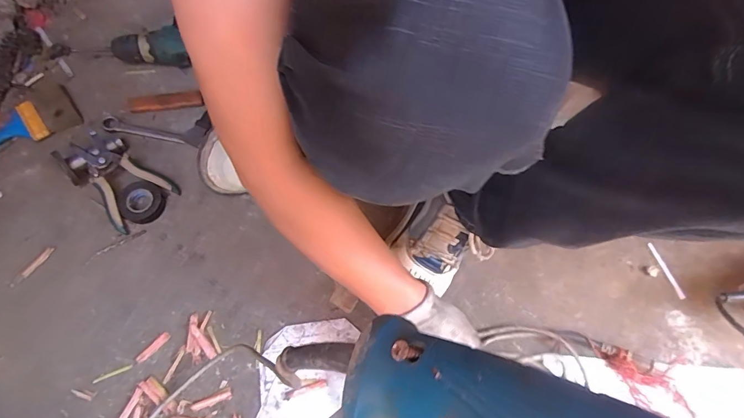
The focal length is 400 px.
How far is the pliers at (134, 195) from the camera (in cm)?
59.6
